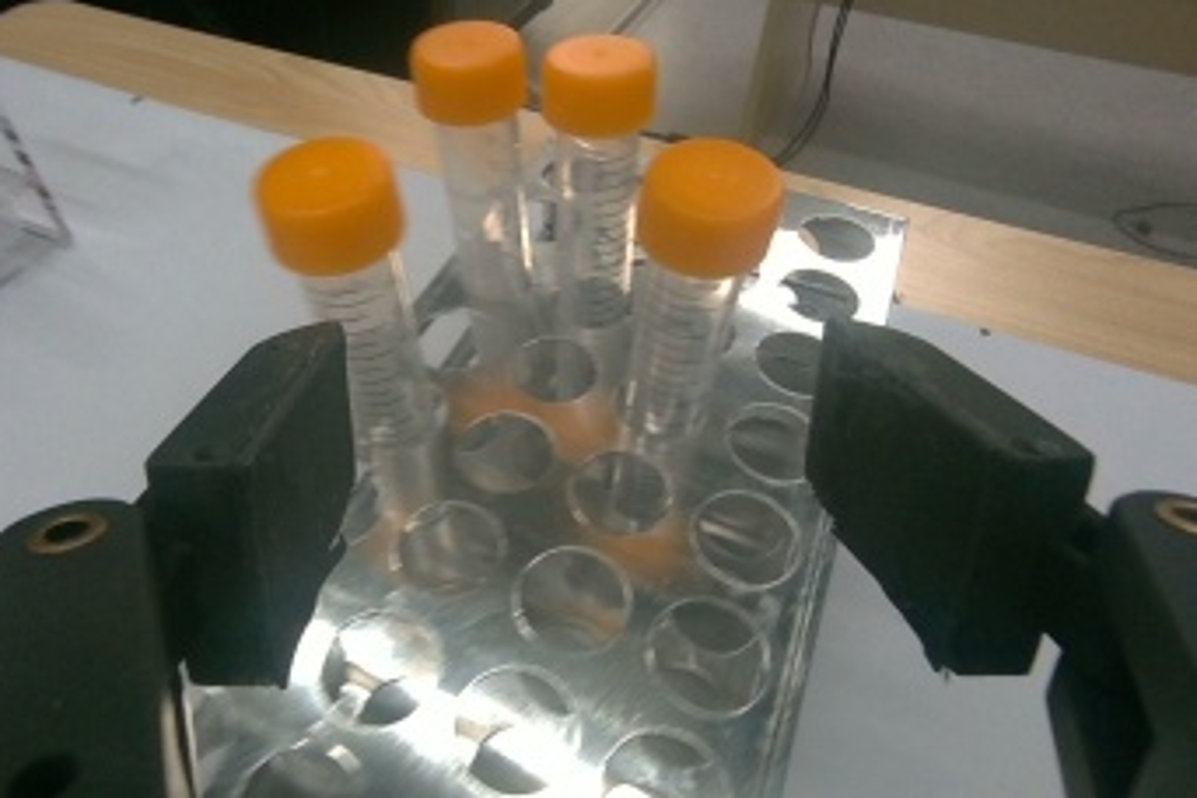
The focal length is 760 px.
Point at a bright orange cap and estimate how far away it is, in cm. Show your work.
Position in the image: (712, 197)
Edge pixels: (638, 210), (778, 210)
Size in the image = 778 − 638 = 140 px
Physical size ≈ 2.0 cm
Depth = focal length × physical size ÷ size in the image = 760 × 2.0 ÷ 140 = 10.9 cm
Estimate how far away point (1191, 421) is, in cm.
24.6
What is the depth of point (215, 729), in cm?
11.4
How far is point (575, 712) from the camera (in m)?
0.115
